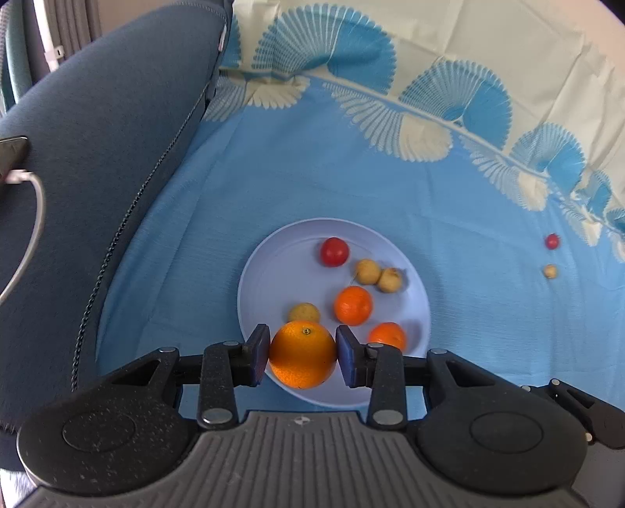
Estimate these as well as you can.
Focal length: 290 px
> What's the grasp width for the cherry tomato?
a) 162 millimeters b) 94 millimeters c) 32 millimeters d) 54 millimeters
c
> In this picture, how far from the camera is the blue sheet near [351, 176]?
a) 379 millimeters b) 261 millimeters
a
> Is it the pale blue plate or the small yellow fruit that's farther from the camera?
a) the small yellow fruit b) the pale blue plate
a
